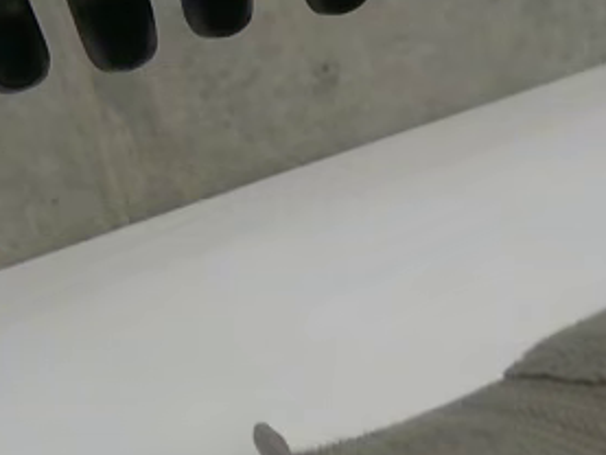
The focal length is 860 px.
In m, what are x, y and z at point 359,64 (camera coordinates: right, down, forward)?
(0.053, -0.148, 0.800)

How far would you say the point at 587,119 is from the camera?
706 millimetres

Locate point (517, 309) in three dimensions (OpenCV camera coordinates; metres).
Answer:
(0.096, 0.037, 0.377)

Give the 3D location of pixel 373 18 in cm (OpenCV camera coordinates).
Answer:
(6.5, -18.8, 79.7)

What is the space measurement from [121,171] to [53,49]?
105mm

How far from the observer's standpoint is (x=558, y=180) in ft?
1.817

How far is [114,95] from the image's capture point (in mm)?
710

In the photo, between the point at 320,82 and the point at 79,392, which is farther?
the point at 320,82

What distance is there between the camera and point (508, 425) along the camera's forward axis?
24.1 cm

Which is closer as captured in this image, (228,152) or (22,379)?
(22,379)

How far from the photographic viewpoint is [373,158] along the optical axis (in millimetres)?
752

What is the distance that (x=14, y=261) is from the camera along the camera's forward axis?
694mm

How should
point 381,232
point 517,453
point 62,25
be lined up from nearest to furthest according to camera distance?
point 517,453 < point 381,232 < point 62,25

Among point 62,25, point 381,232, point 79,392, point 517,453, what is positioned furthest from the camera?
point 62,25

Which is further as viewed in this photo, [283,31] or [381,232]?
[283,31]

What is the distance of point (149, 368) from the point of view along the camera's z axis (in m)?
0.416

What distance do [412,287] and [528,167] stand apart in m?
0.209

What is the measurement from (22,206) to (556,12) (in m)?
0.557

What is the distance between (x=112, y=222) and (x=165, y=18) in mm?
169

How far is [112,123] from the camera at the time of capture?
712 mm

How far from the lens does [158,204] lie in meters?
0.738

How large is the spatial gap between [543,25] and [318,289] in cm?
54.1

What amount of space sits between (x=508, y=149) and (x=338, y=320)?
0.304 metres
